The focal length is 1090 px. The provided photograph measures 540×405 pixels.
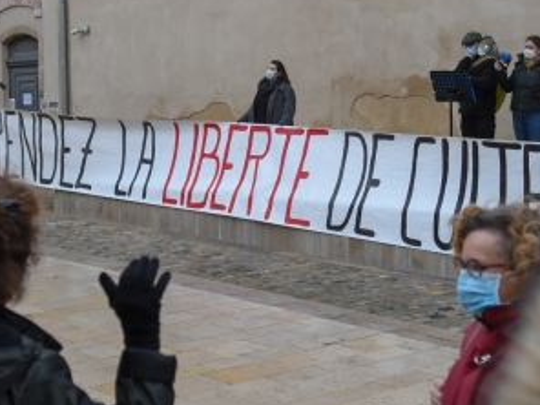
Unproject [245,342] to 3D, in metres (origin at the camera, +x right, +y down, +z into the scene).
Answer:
(-0.17, 0.97, 7.62)

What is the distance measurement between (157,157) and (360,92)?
3579 mm

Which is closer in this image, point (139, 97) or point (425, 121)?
point (425, 121)

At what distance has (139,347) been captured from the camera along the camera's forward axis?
2.31 metres

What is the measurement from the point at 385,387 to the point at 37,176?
9.58m

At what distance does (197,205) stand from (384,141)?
9.01ft

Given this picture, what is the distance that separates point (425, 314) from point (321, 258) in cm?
257

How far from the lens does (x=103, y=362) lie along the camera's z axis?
6.99 m

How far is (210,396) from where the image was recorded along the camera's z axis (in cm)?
625

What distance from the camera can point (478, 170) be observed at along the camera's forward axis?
967cm

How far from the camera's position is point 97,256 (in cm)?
1153

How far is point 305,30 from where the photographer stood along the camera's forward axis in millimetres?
16144

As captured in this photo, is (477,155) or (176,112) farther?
(176,112)

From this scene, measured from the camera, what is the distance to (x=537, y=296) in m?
0.94

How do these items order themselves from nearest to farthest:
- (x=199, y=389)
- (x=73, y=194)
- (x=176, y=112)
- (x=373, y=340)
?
(x=199, y=389) → (x=373, y=340) → (x=73, y=194) → (x=176, y=112)

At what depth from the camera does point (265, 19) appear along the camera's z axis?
1679 centimetres

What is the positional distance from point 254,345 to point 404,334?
3.60 ft

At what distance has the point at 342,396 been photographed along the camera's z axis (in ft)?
20.7

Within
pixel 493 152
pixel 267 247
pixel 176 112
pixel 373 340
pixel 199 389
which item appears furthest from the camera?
pixel 176 112

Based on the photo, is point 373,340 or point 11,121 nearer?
point 373,340

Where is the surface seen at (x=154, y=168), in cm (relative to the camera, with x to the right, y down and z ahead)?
(-140, -41, 1314)

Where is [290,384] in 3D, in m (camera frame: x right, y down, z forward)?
(0.12, 1.08, 6.54)

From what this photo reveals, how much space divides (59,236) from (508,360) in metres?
12.3
